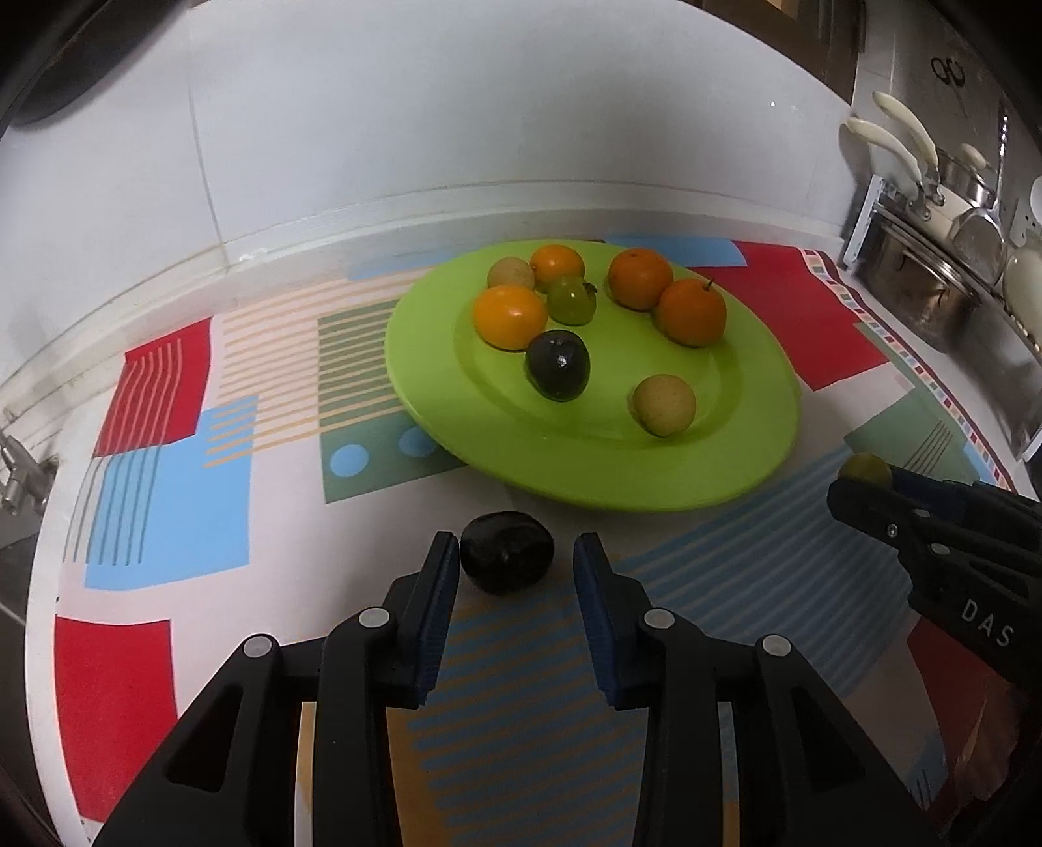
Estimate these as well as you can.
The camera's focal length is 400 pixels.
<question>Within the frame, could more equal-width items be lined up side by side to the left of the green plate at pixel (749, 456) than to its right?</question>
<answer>yes</answer>
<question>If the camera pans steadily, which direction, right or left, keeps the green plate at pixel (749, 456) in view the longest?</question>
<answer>right</answer>
